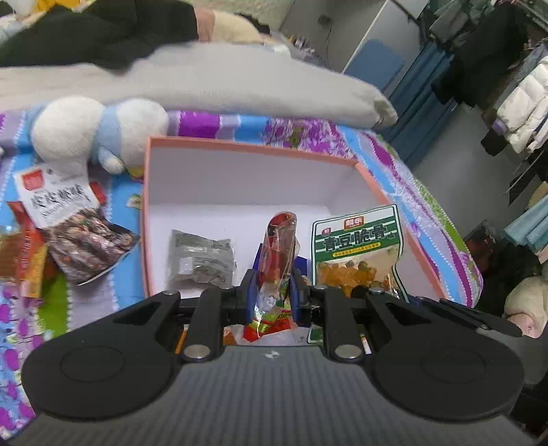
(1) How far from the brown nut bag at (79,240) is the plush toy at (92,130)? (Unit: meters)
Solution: 0.150 m
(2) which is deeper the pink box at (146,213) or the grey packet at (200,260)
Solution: the grey packet
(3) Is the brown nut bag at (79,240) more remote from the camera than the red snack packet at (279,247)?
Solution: yes
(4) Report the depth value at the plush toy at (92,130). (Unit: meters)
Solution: 0.269 m
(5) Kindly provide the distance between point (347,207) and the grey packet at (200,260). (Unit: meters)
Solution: 0.278 m
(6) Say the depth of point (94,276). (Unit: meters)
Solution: 0.220 m
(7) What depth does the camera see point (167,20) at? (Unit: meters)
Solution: 0.532 m
